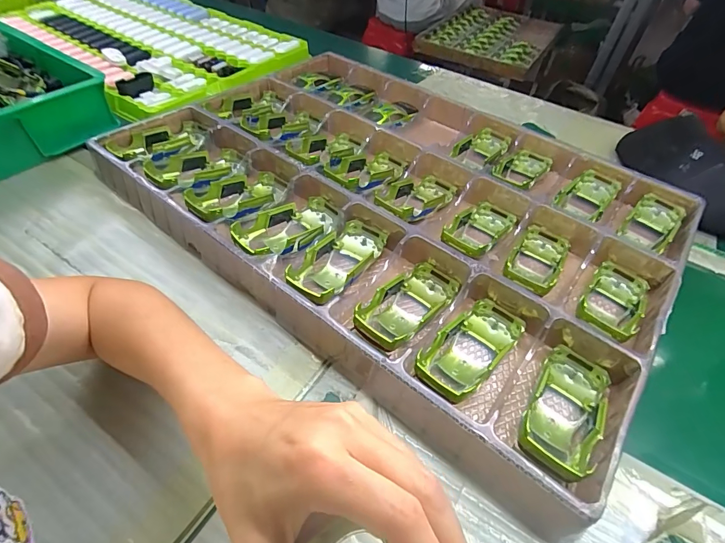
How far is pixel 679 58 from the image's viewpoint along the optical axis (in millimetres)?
1505

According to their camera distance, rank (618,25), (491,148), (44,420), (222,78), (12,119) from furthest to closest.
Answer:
(618,25)
(222,78)
(491,148)
(12,119)
(44,420)

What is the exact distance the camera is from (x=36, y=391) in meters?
0.326

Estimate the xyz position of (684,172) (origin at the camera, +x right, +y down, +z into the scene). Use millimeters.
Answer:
(456, -141, 559)

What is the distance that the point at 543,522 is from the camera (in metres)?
0.280

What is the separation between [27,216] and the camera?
46.8cm

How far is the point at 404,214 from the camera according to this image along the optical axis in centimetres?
44.9

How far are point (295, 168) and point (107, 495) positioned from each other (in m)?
0.387

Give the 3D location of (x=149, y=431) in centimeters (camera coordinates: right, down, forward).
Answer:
(-17.1, 12.9, 31.6)

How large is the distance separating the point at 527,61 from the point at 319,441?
68.73 inches

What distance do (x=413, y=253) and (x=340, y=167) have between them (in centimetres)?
17.1

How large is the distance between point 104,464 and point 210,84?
0.616 meters

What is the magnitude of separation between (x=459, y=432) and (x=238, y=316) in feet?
0.768

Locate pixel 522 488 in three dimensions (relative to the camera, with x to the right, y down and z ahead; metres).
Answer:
(0.117, 0.159, 0.289)

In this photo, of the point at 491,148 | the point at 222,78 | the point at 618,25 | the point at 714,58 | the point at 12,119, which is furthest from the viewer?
the point at 618,25

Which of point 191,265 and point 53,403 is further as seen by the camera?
point 191,265

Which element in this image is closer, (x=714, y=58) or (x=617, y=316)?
(x=617, y=316)

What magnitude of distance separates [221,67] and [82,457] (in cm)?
67.8

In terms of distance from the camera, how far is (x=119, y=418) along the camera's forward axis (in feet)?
1.054

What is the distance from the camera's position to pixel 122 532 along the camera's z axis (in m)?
0.273

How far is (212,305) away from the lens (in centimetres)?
40.6

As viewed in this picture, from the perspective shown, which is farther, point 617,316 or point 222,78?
point 222,78

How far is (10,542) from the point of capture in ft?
0.656
